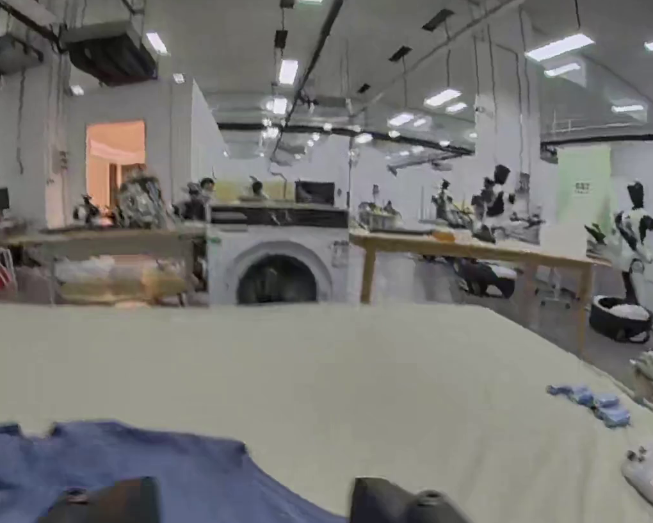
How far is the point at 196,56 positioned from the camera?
776.1 cm

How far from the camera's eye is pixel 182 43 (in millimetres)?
7548

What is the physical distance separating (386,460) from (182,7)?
27.715 feet

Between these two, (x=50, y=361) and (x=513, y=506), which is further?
(x=50, y=361)

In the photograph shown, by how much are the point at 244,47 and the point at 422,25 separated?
419.7cm

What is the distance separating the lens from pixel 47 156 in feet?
15.25

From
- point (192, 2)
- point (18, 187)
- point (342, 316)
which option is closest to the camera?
point (342, 316)

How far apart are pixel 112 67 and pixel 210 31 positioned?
3797mm

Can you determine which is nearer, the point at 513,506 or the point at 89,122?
the point at 513,506

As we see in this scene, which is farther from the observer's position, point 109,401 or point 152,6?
point 152,6

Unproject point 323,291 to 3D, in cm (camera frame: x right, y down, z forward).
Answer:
(-1.1, 12.6, 155.7)

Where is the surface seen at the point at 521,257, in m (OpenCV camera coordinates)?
(1.008, -0.050, 1.742)

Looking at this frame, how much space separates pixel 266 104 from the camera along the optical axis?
840.6 cm

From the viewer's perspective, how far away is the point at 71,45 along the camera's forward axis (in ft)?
12.52

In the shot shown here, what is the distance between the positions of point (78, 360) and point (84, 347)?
6.6 cm

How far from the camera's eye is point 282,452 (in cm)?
38.8

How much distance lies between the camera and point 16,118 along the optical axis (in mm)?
4291

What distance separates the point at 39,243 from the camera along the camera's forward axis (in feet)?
4.19

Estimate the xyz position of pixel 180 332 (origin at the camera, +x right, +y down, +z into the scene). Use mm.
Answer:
(-315, 152, 735)

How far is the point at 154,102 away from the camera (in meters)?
5.53

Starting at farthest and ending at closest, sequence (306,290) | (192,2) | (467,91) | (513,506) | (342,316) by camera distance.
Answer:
(467,91) > (192,2) > (306,290) > (342,316) > (513,506)

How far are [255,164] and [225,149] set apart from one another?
84.6 centimetres

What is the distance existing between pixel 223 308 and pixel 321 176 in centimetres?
754.2
